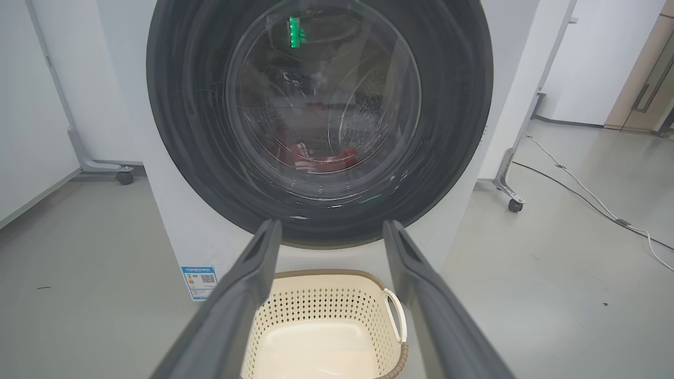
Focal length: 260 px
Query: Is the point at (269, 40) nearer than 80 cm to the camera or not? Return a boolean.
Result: True
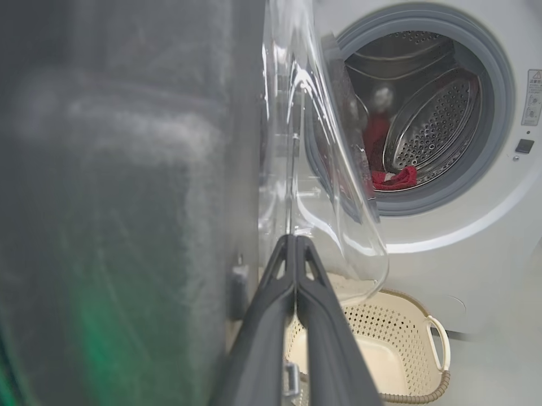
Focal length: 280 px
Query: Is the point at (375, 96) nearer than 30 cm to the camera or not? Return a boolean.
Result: False
